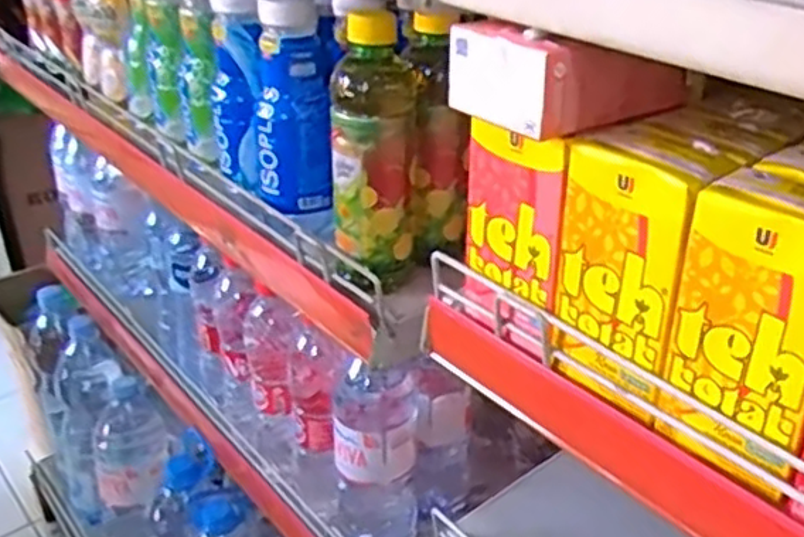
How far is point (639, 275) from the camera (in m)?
0.359
